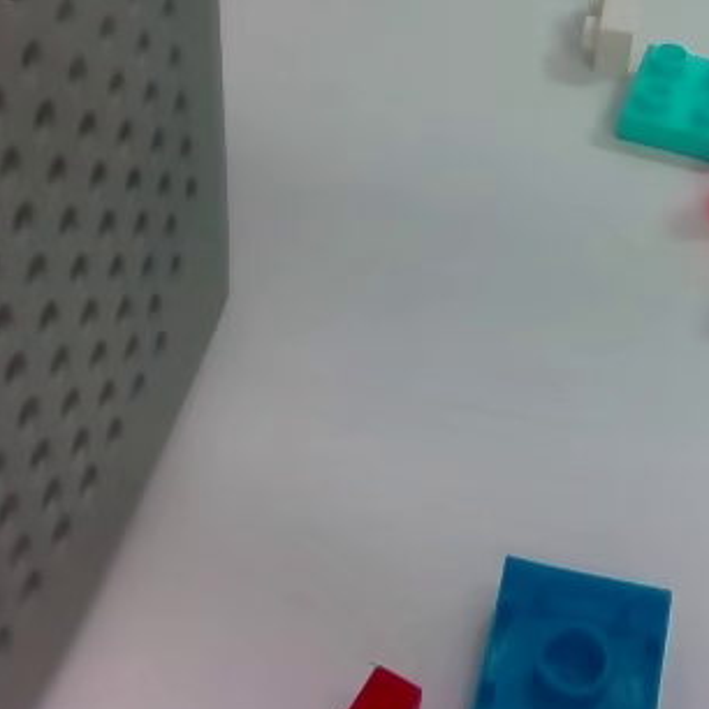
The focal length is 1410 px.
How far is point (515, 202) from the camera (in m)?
0.346
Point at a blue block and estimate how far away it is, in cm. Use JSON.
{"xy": [571, 661], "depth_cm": 25.1}
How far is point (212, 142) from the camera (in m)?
0.263
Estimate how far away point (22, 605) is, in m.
0.218
